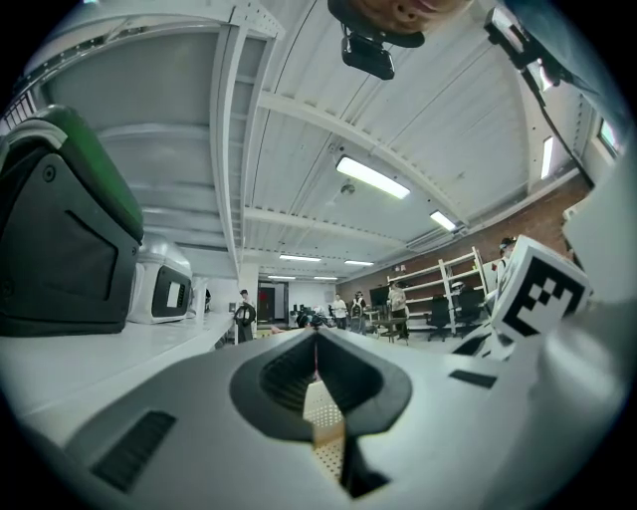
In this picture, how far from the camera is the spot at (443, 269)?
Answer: Its depth is about 11.2 ft.
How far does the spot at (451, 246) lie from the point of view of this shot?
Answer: 11.9 ft from the camera.
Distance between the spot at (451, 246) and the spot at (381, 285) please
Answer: 8.4 ft
